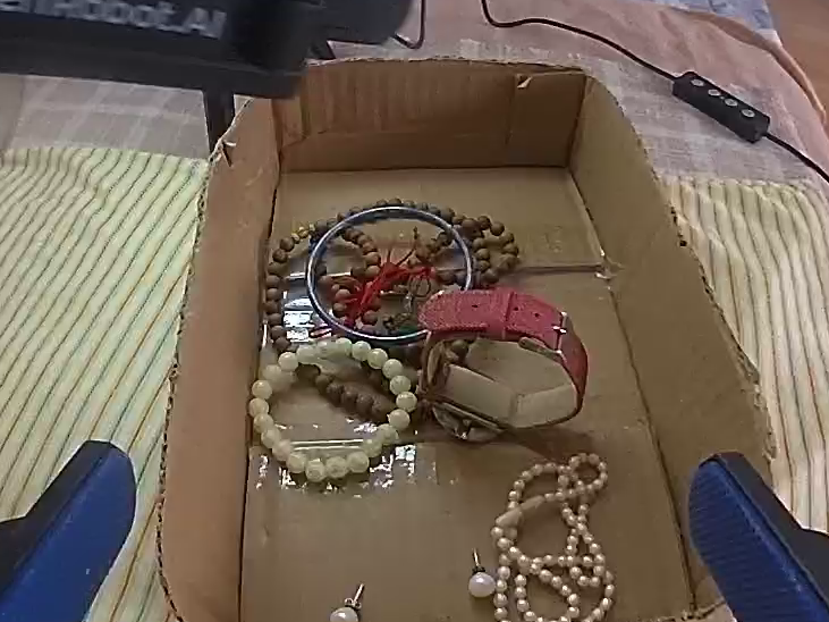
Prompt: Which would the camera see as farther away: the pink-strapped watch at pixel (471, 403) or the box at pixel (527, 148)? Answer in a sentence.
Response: Given the pink-strapped watch at pixel (471, 403) and the box at pixel (527, 148), the farther one from the lens is the box.

